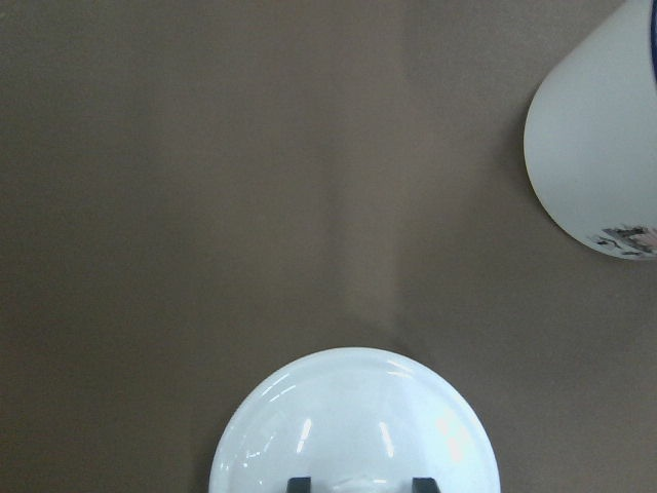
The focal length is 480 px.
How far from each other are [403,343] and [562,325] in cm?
6.8

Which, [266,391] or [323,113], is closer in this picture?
[266,391]

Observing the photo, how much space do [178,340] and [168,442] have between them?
4.3cm

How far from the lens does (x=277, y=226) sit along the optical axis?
206 millimetres

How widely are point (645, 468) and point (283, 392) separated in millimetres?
157

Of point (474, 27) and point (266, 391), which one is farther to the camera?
point (474, 27)

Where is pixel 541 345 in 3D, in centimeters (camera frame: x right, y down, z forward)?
(9.0, 4.1, 20.2)

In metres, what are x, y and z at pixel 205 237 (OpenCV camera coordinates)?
(-0.053, -0.005, 0.206)

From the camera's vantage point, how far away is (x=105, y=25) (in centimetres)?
21.1

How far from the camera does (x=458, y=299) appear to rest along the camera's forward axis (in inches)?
8.01

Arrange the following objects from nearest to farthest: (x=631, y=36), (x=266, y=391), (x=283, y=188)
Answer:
(x=631, y=36)
(x=266, y=391)
(x=283, y=188)

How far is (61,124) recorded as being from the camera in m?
0.209

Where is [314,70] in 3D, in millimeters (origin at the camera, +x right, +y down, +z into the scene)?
(-6, -78, 209)

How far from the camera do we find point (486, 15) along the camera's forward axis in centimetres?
21.0

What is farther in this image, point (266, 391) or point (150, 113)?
point (150, 113)

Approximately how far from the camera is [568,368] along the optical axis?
202 mm

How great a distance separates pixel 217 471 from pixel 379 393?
7.1 centimetres

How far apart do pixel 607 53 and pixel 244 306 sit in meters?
0.159

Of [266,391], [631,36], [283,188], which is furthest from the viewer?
[283,188]

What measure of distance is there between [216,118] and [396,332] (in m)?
0.121

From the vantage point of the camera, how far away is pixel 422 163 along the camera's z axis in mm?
207

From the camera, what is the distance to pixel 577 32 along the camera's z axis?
209mm

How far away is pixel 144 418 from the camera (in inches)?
7.96
